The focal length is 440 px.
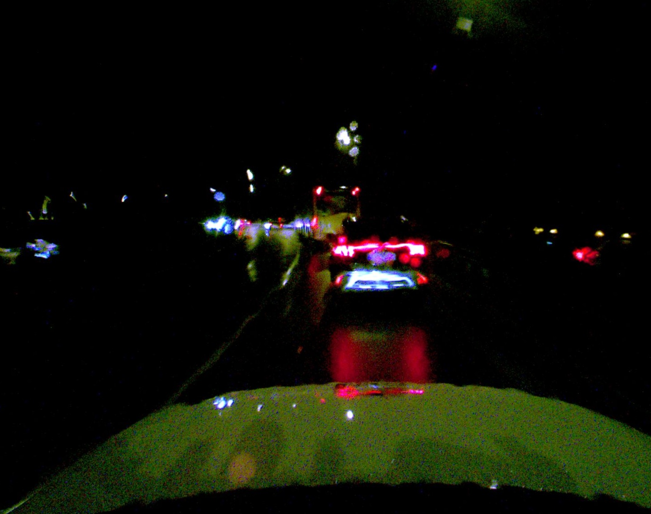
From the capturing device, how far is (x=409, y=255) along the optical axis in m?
6.95

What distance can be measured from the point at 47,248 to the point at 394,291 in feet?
39.0

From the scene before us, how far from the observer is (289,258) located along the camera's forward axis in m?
17.6

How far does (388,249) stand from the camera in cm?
701

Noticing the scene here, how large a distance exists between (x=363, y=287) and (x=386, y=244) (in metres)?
0.76

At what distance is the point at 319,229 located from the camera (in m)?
22.1

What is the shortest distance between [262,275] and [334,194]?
10568 millimetres

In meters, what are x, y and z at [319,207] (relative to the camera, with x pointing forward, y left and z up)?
(22.00, 0.29, 2.41)

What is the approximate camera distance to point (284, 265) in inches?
576

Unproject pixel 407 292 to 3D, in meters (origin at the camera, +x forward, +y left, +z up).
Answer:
(7.01, -1.30, -0.56)

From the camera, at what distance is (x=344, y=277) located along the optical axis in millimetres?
7048

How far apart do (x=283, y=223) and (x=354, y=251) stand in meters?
52.2

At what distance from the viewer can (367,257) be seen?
7004mm

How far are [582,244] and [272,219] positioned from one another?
2024 inches

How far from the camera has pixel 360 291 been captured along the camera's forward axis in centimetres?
702

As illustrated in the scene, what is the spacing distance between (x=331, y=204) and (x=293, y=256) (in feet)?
16.0

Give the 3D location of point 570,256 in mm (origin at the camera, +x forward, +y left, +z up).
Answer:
(9057, -5199, -9)

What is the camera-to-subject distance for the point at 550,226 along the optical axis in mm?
9413
